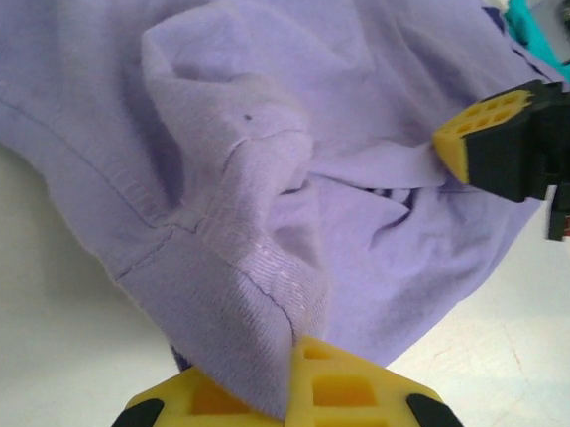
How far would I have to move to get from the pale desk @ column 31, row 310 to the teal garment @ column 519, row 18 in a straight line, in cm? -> 56.4 cm
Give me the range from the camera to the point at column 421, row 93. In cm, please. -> 32.9 cm
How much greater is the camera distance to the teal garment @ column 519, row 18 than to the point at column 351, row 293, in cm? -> 23.8 cm
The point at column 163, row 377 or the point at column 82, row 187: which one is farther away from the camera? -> The point at column 163, row 377
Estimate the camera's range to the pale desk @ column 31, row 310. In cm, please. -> 14.9 cm
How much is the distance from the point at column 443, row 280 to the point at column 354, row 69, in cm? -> 16.2 cm
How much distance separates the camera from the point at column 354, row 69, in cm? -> 28.1 cm
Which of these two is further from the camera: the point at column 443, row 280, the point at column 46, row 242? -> The point at column 443, row 280
